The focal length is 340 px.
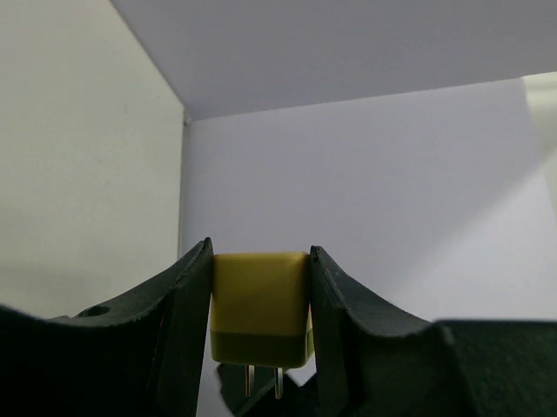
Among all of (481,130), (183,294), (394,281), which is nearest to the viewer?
(183,294)

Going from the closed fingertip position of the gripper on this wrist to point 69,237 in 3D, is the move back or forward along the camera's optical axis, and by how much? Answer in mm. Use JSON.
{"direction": "forward", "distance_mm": 299}

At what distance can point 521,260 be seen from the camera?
732 millimetres

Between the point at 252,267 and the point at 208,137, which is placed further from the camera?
the point at 208,137

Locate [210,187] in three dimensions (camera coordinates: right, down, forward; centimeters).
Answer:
(-17.7, -6.2, 90.2)

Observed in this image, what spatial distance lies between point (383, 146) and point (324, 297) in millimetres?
820

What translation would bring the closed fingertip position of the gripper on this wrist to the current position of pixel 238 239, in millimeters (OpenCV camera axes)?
(-91, 53, 699)

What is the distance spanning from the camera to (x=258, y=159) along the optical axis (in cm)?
90.2

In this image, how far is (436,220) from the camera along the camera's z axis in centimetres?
78.5

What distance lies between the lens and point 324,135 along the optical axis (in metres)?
0.892

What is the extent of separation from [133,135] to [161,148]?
4.43 inches

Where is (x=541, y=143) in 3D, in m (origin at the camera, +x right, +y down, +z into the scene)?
(0.697, -0.177, 0.888)

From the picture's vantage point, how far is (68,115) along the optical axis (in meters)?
0.467

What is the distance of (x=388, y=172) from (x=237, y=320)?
770 mm

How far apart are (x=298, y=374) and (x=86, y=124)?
632 mm

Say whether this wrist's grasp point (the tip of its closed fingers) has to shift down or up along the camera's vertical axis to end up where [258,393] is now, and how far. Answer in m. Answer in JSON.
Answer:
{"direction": "down", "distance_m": 0.112}

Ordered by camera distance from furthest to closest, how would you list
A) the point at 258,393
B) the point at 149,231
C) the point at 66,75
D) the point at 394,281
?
1. the point at 394,281
2. the point at 149,231
3. the point at 66,75
4. the point at 258,393

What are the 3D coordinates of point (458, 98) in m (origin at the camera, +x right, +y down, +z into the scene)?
(0.462, -0.287, 0.862)

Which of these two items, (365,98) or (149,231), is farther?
(365,98)

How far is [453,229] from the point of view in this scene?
0.773 m

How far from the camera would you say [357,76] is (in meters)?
0.823

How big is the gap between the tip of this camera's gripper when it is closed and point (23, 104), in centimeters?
40.8

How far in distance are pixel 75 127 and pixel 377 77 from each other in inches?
26.37

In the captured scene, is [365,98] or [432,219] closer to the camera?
[432,219]

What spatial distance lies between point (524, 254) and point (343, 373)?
0.848 m

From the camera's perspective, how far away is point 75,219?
463 millimetres

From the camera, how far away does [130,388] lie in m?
0.066
